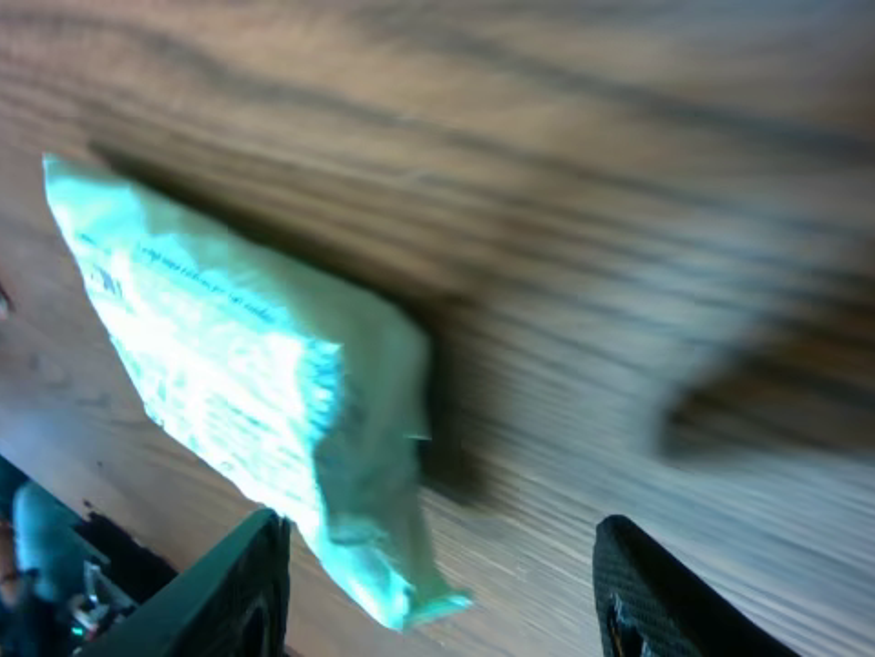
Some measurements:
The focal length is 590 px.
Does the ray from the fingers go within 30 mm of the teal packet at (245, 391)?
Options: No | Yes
No
